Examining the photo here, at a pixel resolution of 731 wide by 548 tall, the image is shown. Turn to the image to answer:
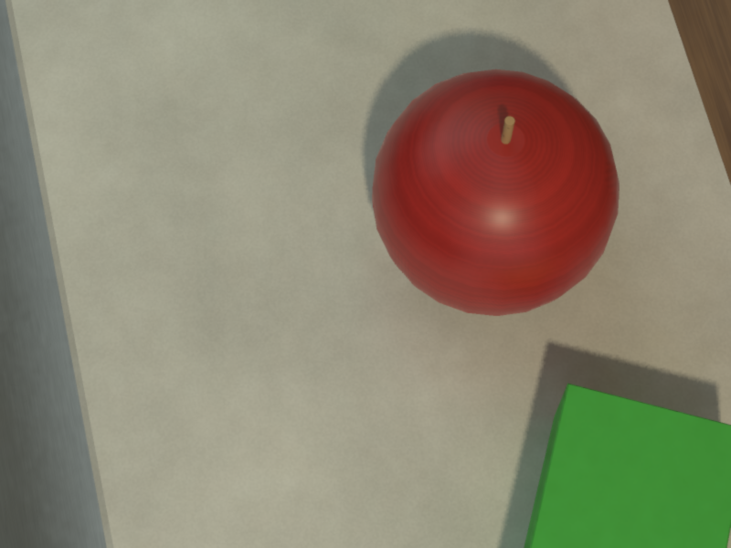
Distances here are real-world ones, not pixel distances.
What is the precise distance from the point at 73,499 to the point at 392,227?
1000 mm

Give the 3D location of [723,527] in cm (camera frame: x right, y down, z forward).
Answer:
(9.0, 6.4, 40.7)

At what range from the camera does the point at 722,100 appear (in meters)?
0.471

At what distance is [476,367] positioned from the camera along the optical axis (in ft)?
1.489

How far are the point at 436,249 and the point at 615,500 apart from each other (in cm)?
7.9

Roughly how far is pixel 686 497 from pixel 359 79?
0.538 feet

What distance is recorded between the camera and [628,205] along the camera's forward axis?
474mm

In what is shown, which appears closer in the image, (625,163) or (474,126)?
(474,126)

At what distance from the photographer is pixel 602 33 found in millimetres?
497

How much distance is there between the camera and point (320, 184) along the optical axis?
1.560 feet

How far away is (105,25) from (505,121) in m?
0.153

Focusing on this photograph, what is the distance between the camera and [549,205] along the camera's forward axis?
411 millimetres

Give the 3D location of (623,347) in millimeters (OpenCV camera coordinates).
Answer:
(73, 21, 457)

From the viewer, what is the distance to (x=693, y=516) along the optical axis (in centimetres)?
40.8

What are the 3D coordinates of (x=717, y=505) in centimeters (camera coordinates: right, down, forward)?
(9.0, 5.9, 40.9)

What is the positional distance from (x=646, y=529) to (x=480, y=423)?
0.061 metres

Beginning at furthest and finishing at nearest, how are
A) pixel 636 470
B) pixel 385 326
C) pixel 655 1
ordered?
pixel 655 1 → pixel 385 326 → pixel 636 470

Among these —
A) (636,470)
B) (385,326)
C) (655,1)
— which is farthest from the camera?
(655,1)

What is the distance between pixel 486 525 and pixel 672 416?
0.194 feet

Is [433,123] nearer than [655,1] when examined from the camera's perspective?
Yes

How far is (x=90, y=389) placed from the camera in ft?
1.475

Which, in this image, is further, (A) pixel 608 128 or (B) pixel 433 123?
(A) pixel 608 128

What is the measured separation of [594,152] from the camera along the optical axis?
1.380 ft
